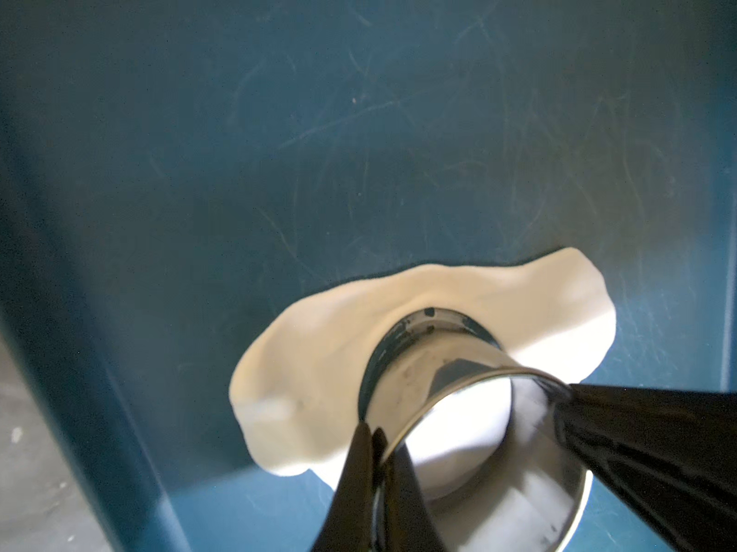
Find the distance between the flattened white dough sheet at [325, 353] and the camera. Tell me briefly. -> Around 0.103 m.
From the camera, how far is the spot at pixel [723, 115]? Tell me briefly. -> The camera is 0.119 m from the spot at pixel [723, 115].
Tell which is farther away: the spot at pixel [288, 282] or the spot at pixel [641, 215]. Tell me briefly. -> Farther: the spot at pixel [641, 215]
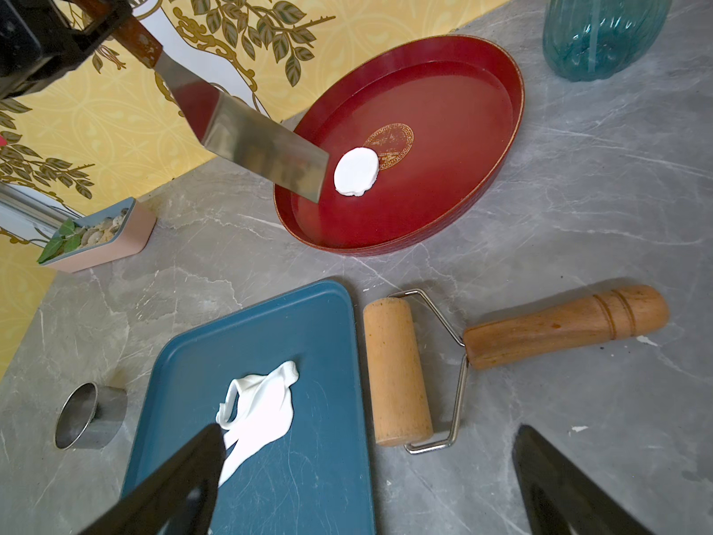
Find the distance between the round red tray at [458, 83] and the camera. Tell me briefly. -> Around 0.362 m.
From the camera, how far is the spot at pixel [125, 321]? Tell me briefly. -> The camera is 0.466 m from the spot at pixel [125, 321].
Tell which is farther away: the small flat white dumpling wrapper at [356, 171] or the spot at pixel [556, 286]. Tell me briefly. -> Farther: the small flat white dumpling wrapper at [356, 171]
